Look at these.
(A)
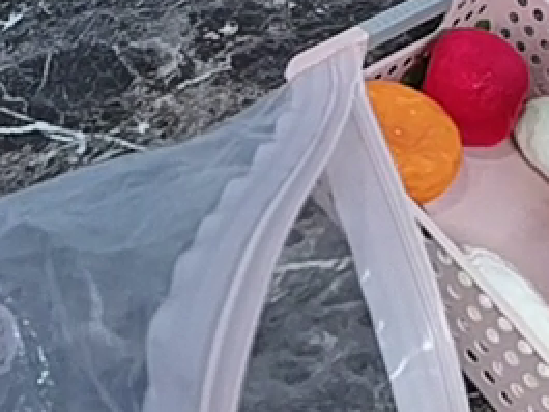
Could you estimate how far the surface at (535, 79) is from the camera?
About 0.49 m.
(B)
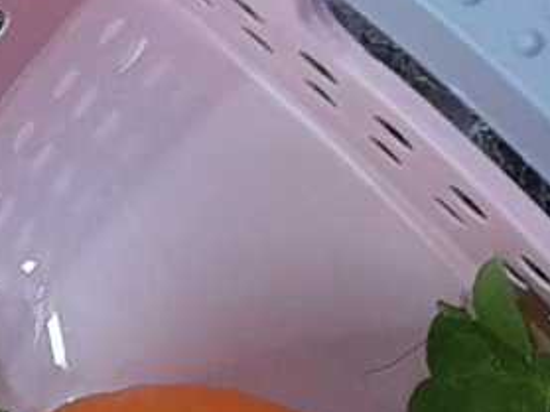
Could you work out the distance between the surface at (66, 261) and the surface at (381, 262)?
About 0.07 m.
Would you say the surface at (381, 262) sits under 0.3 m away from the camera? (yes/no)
Yes.
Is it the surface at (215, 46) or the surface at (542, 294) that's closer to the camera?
The surface at (542, 294).
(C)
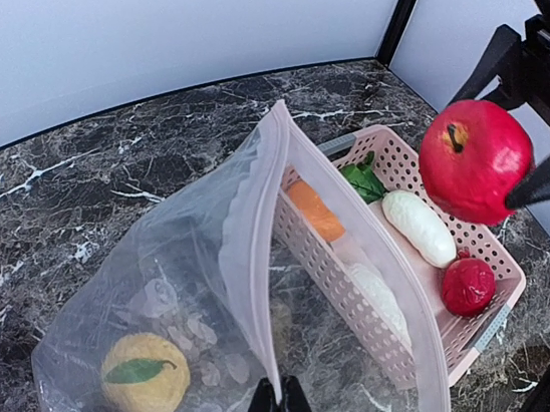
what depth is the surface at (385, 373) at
About 0.33 m.
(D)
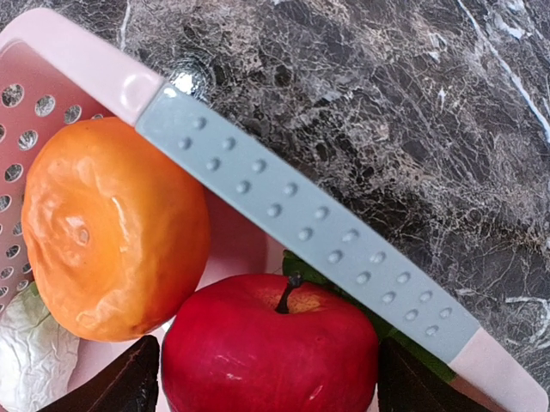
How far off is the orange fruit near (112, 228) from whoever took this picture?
About 0.08 m.
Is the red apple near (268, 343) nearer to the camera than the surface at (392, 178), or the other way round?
The red apple near (268, 343).
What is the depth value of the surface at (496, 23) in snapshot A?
About 0.49 m.
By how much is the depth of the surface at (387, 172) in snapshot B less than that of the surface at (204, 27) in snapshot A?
0.38 m.
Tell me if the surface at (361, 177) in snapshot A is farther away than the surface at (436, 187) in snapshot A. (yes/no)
No.
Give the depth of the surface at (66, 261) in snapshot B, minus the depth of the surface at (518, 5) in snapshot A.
-0.32 m.
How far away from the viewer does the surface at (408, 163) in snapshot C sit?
About 0.45 m.
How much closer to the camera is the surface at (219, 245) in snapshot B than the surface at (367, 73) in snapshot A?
0.30 m.
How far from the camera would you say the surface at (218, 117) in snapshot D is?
About 0.05 m.
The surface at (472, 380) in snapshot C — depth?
About 0.34 m.
